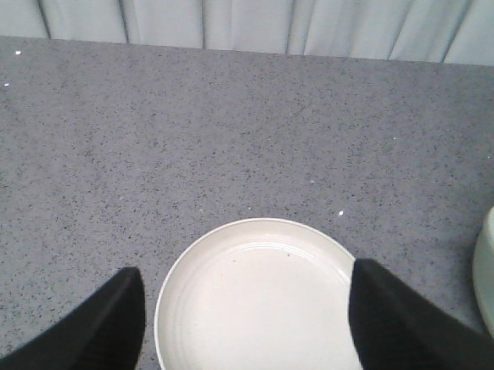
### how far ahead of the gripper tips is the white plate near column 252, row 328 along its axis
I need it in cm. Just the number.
19.7

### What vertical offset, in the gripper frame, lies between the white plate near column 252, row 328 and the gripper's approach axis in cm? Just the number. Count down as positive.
18.1

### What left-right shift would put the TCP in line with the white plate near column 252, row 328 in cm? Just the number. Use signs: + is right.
0.8

